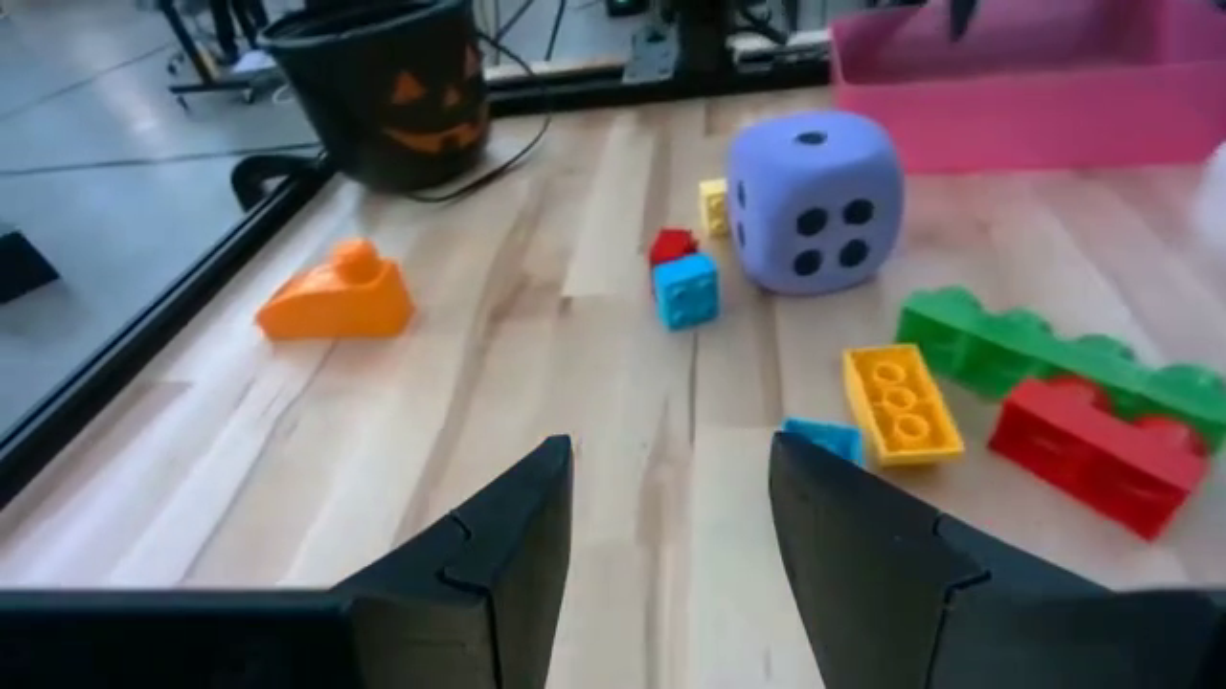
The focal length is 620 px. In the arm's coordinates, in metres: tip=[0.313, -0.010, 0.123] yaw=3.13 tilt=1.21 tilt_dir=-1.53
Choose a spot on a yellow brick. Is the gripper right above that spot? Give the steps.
Yellow brick: pixel (901, 410)
Going straight down, the gripper lands: below the picture
Error right in the picture ≈ 0.092 m
Error up in the picture ≈ 0.108 m
Picture right, in the arm's axes = (cos(yaw), sin(yaw)) = (cos(3.13), sin(3.13)) = (-1.000, 0.012)
Picture up, in the arm's axes = (-sin(yaw), cos(yaw)) = (-0.012, -1.000)
Move = error right × picture right + error up × picture up = 0.092 × (-1.000, 0.012) + 0.108 × (-0.012, -1.000) = (-0.093, -0.107) m
Target = tip + move = (0.313, -0.010) + (-0.093, -0.107) = (0.220, -0.117) m
Length of the move = √((-0.093)² + (-0.107)²) = 0.142 m
Lined up (within 0.02 m)? 0.142 ≥ 0.02, so no
